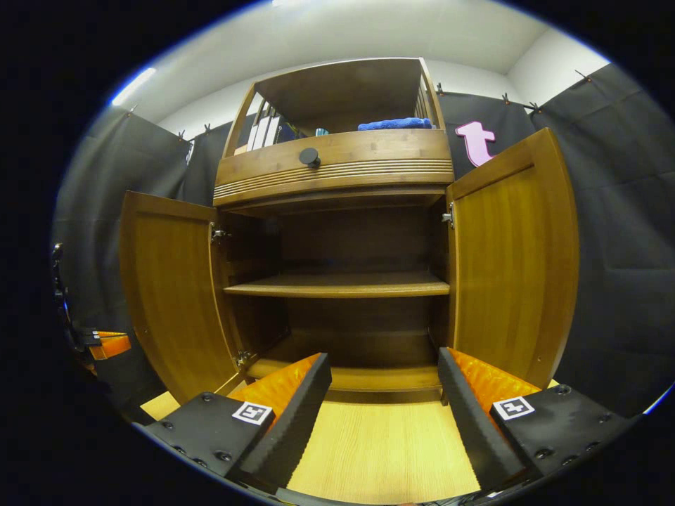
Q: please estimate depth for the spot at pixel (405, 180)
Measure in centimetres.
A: 41.0 centimetres.
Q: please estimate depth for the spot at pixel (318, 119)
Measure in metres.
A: About 0.876 metres from the camera.
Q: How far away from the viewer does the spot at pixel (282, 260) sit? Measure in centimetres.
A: It's about 85.6 centimetres away.
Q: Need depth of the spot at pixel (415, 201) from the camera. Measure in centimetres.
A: It's about 51.7 centimetres away.
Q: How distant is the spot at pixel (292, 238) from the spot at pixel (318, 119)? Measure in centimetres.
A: My estimate is 63.8 centimetres.
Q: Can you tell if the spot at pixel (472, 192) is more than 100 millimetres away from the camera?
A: Yes
